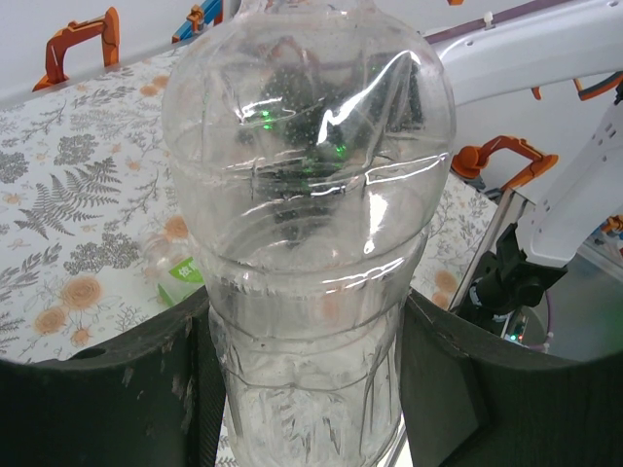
Pixel (483,175) is how far from the camera?
Answer: I'd say 0.811 m.
how far away is pixel (518,27) from pixel (483,175)
Answer: 0.574 m or so.
Quick one: depth of pixel (37,216)?
Answer: The camera is 0.480 m from pixel (37,216).
